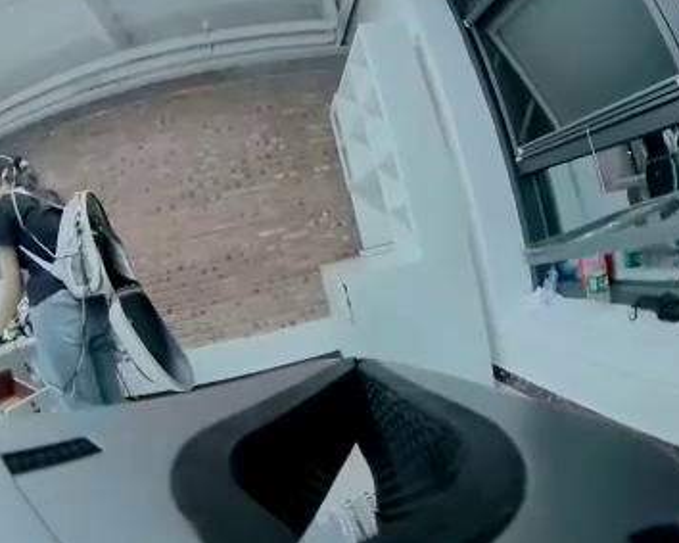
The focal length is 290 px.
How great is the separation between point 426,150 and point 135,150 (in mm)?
2242

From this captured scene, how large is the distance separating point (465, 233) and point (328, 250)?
123.1 cm

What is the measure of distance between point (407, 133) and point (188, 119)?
186.1 centimetres

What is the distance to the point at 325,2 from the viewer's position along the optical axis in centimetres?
169.4

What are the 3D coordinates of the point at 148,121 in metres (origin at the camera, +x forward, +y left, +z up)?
(1.955, 1.600, 1.162)

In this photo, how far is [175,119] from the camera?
1994mm

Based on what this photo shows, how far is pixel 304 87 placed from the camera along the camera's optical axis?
7.011ft

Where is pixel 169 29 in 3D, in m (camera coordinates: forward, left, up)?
(1.698, 1.458, 1.908)

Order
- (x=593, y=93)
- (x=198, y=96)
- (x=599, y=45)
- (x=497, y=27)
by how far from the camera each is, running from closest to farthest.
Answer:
(x=599, y=45), (x=593, y=93), (x=497, y=27), (x=198, y=96)

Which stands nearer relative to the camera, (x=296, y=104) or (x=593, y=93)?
(x=593, y=93)

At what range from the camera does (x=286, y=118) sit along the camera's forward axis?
2.139 m

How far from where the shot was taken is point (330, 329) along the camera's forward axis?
2.302m

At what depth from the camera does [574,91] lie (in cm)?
91.4

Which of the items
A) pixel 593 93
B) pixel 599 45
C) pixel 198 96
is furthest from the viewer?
pixel 198 96

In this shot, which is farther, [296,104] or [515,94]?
[296,104]

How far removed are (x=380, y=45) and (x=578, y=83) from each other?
95.4 cm

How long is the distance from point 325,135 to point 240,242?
3.610 feet

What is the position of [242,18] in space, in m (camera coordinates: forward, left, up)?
(1.806, 0.860, 2.064)

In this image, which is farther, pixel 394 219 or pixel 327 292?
pixel 327 292

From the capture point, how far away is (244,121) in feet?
6.853

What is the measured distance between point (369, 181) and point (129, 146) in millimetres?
1965

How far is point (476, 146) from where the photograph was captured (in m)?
1.205

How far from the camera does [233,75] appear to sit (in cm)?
203.1
